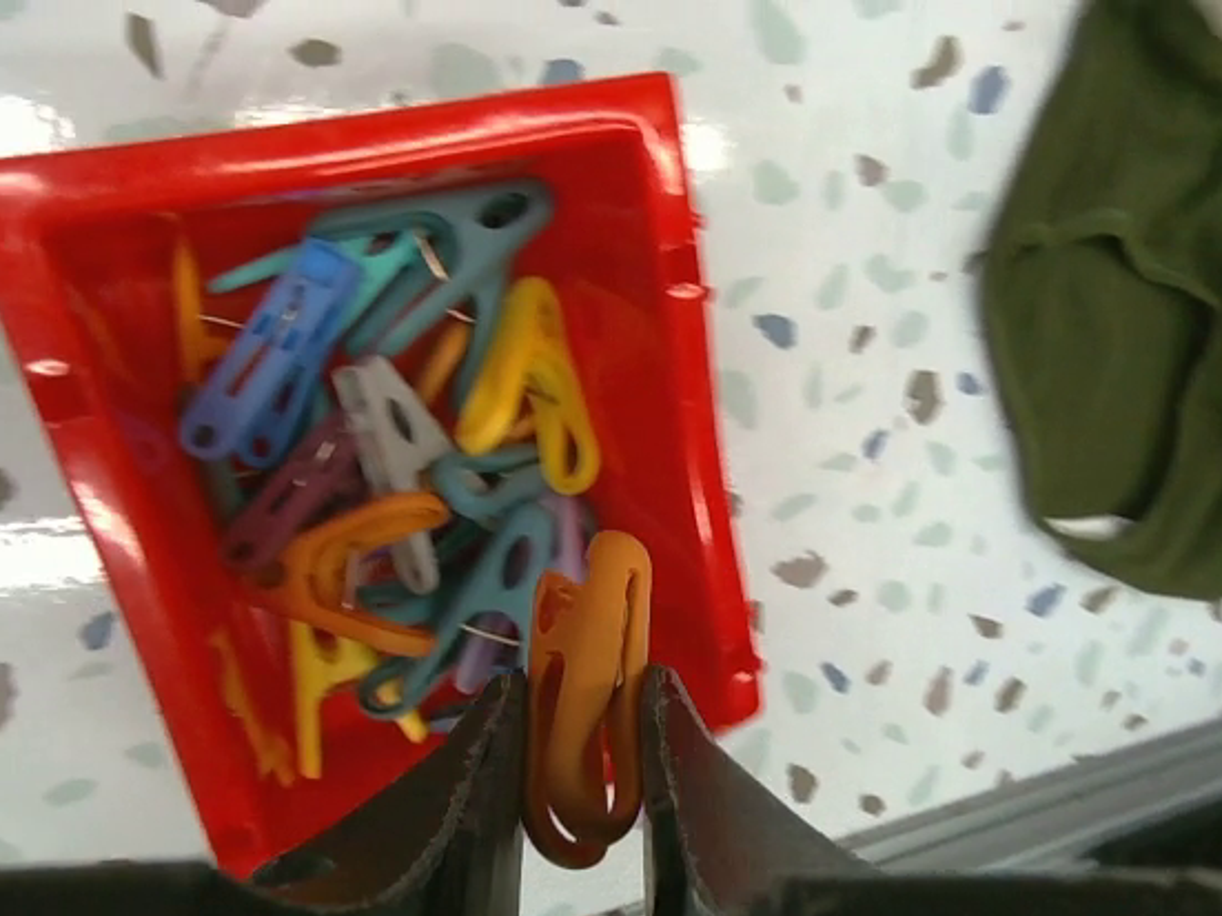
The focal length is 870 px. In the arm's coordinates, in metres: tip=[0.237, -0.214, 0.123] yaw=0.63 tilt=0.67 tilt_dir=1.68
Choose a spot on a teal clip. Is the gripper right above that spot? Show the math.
Teal clip: at (520, 466)
Where the gripper would land: (591, 682)
Gap right in the picture ≈ 0.012 m (measured in the arm's xy plane; from this camera angle, the point appears left of the landing spot)
Gap up in the picture ≈ 0.021 m
Picture right, in the arm's axes = (cos(yaw), sin(yaw)) = (cos(0.63), sin(0.63)) = (0.808, 0.589)
Picture up, in the arm's axes = (-sin(yaw), cos(yaw)) = (-0.589, 0.808)
Move = gap right · picture right + gap up · picture up = 0.012 · (0.808, 0.589) + 0.021 · (-0.589, 0.808) = (-0.003, 0.024) m
Target = tip + move = (0.237, -0.214) + (-0.003, 0.024) = (0.234, -0.190) m
Distance to move = √((-0.003)² + 0.024²) = 0.024 m
Lined up (within 0.02 m)? 0.024 ≥ 0.02, so no
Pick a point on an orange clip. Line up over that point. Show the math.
Orange clip: at (311, 593)
Where the gripper would land: (591, 682)
Gap right in the picture ≈ -0.043 m
Gap up in the picture ≈ -0.002 m
Picture right, in the arm's axes = (cos(yaw), sin(yaw)) = (cos(0.63), sin(0.63)) = (0.808, 0.589)
Picture up, in the arm's axes = (-sin(yaw), cos(yaw)) = (-0.589, 0.808)
Move = gap right · picture right + gap up · picture up = -0.043 · (0.808, 0.589) + (-0.002) · (-0.589, 0.808) = (-0.034, -0.027) m
Target = tip + move = (0.237, -0.214) + (-0.034, -0.027) = (0.203, -0.241) m
Distance to move = √((-0.034)² + (-0.027)²) = 0.043 m
Lined up already (within 0.02 m)? 0.043 ≥ 0.02, so no
